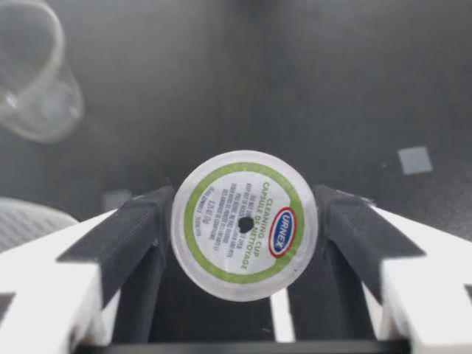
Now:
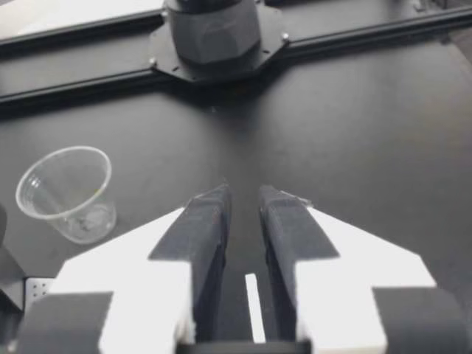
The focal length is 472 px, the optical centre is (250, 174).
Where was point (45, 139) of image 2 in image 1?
out of view
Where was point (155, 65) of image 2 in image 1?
out of view
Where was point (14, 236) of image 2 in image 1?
out of view
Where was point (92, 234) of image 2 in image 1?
[51, 126]
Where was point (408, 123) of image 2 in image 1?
out of view
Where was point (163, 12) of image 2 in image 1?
out of view
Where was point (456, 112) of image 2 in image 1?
out of view
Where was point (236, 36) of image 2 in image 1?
out of view
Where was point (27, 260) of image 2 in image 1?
out of view
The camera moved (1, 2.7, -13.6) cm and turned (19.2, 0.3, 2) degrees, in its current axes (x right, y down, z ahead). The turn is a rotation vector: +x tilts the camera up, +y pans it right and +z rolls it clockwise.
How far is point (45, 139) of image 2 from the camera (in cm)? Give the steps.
Match in image 1: out of view, so can't triangulate
Depth ≈ 60.7 cm
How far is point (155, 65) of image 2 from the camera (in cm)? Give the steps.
Match in image 1: out of view, so can't triangulate
Depth ≈ 64.6 cm
